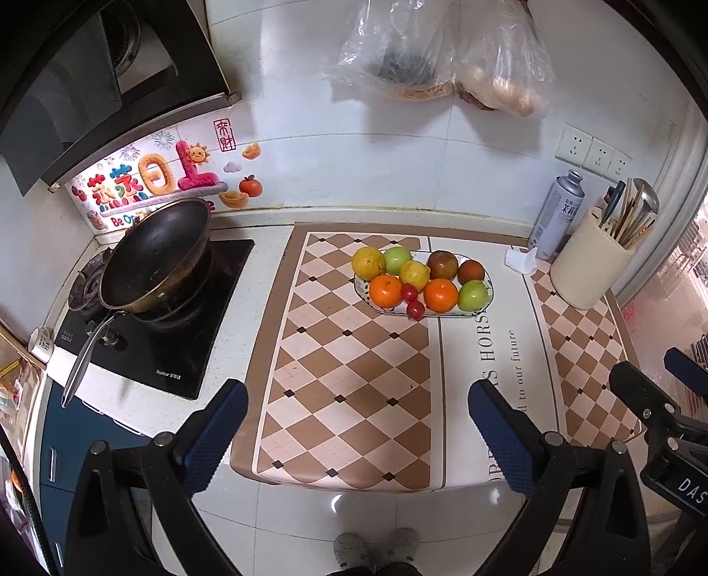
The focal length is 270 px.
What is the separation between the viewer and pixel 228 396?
0.09 metres

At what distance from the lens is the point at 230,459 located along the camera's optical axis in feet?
1.13

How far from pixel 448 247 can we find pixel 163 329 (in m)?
0.67

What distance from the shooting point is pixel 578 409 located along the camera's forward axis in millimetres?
358

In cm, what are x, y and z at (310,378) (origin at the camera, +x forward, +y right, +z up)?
(43.0, -7.6, -12.6)

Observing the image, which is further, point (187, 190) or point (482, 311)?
point (187, 190)

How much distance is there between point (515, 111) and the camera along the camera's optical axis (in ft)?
0.99

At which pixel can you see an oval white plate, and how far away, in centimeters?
(486, 305), 48.0 centimeters

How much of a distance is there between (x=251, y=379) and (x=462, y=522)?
1081 millimetres

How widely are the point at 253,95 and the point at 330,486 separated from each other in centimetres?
70.2

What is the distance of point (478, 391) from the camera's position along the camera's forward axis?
0.10 metres

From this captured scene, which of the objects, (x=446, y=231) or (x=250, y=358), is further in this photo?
(x=446, y=231)

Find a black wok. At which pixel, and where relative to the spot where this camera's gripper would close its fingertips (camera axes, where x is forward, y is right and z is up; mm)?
(155, 257), offset (384, -482, 141)

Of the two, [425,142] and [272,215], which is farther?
[272,215]

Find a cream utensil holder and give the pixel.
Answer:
(591, 271)

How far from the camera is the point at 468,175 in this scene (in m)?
0.52

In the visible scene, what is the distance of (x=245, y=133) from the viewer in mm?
463

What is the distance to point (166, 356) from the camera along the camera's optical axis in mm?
444

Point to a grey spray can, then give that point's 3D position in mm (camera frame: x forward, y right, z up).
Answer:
(555, 212), at (471, 454, 204)

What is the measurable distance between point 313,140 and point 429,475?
2.098 feet

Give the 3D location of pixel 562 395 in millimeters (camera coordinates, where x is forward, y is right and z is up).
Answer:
(380, 389, -176)

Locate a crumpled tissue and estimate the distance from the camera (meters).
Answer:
(522, 260), 0.556 meters
